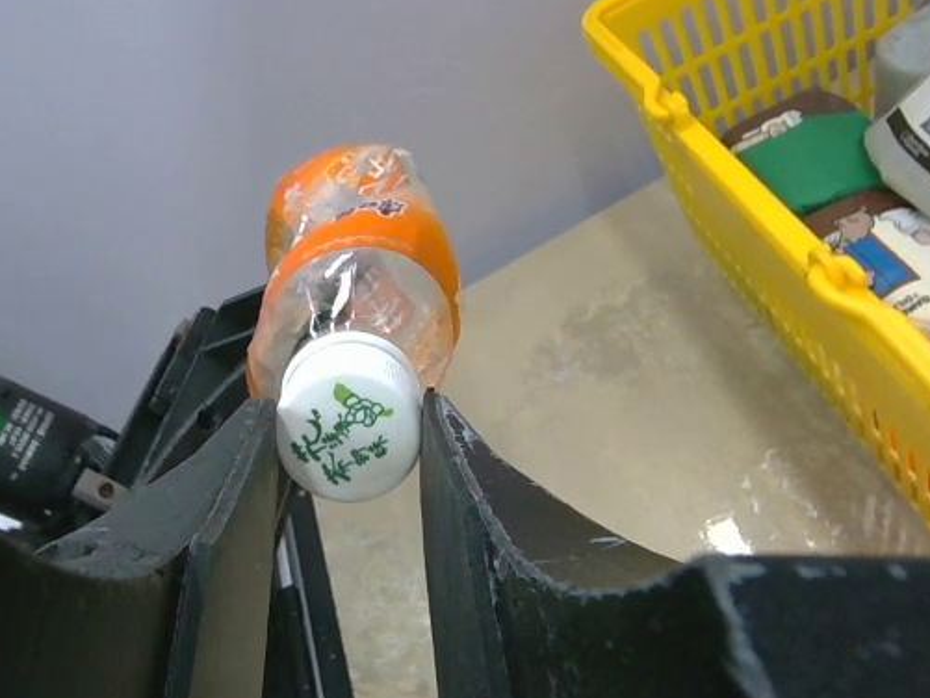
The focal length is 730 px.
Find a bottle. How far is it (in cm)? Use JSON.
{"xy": [361, 401], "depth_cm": 14.1}
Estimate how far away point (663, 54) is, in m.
0.533
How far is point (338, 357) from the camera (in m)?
0.141
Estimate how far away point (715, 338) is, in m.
0.584
